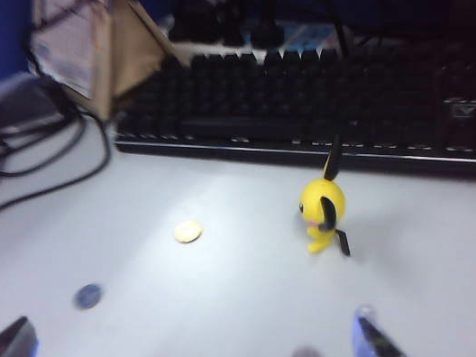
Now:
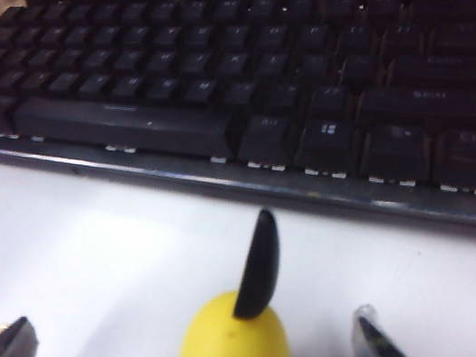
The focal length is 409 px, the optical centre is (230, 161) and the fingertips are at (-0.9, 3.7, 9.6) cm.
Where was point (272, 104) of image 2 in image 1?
[323, 113]
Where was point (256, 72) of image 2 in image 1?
[312, 100]
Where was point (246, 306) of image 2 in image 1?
[329, 173]
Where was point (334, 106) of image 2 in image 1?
[355, 113]
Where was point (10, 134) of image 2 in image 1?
[173, 136]
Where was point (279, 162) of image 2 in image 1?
[329, 141]
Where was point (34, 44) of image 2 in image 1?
[177, 90]
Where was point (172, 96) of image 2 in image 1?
[269, 112]
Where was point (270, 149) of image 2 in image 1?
[324, 133]
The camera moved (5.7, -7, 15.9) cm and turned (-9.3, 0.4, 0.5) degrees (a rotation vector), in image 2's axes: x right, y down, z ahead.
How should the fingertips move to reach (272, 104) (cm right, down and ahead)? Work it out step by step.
Same point in image 1: (323, 113)
Lens distortion: small
Corrected for the turn = (323, 113) rotated by (9.3, -0.4, -0.5) degrees = (322, 43)
Disparity in y = 43 - 104 = -61 px
Pixels from centre = 43 - 161 = -118 px
Depth = (focal length * move down - pixels from centre * move ahead) / disparity = (409 * (-7) - (-118) * 15.9) / (-61) = (-2863 - (-1876.2)) / (-61) = -986.8 / (-61) = 16.2 cm
Right of the camera = (x - centre x) * depth / focal length = (272 - 230) * 16.2 / 409 = 1.7 cm
Down from the camera = (y - centre y) * depth / focal length = (104 - 161) * 16.2 / 409 = -2.3 cm
From the fingertips = (right, down, depth) - fingertips = (1.7, -2.3, 16.2) - (-0.9, 3.7, 9.6) = (2.6, -6.0, 6.6) cm
Between the fingers? no
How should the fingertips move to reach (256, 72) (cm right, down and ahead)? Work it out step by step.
Same point in image 1: (312, 100)
Lens distortion: small
Corrected for the turn = (312, 100) rotated by (9.3, -0.4, -0.5) degrees = (311, 29)
Disparity in x = 311 - 256 = 55 px
Pixels from centre = 311 - 230 = 81 px
Depth = (focal length * move right - pixels from centre * move ahead) / disparity = (409 * 5.7 - 81 * 15.9) / 55 = (2331.3 - 1287.9) / 55 = 1043.4 / 55 = 19.0 cm
Right of the camera = (x - centre x) * depth / focal length = (256 - 230) * 19.0 / 409 = 1.2 cm
Down from the camera = (y - centre y) * depth / focal length = (72 - 161) * 19.0 / 409 = -4.1 cm
From the fingertips = (right, down, depth) - fingertips = (1.2, -4.1, 19.0) - (-0.9, 3.7, 9.6) = (2.1, -7.8, 9.4) cm
Between the fingers? no
